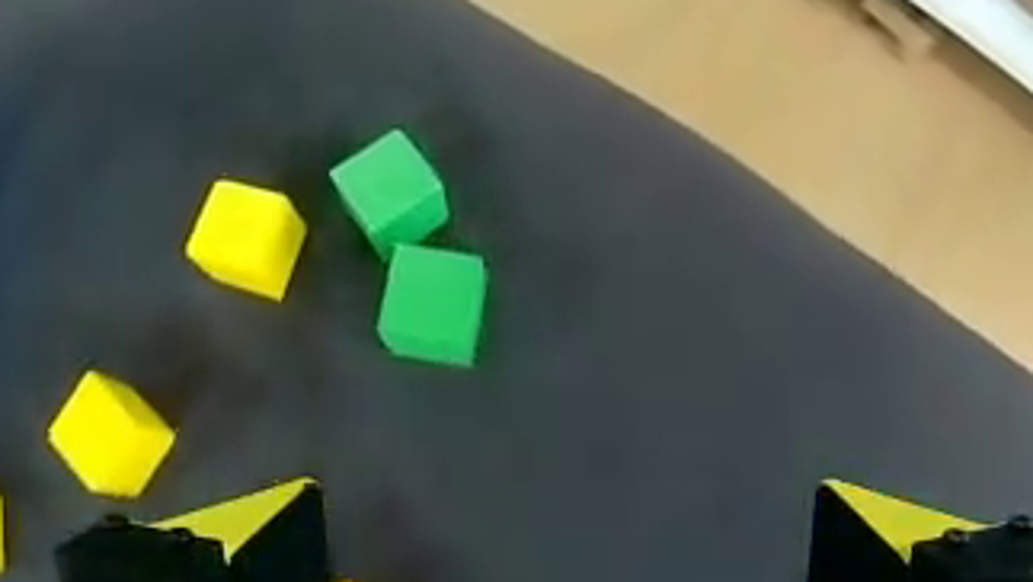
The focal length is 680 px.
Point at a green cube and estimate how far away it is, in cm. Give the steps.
Position in the image: (433, 302)
Edge pixels: (385, 297), (480, 313)
Size in the image = √((480 - 385)² + (313 - 297)²) = 96 px
True size ≈ 3.0 cm
Depth = focal length × true size / size in the image = 680 × 3.0 / 96 = 21.2 cm
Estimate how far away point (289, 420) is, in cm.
21.3
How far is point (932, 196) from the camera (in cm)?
112.7
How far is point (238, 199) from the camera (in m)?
0.212
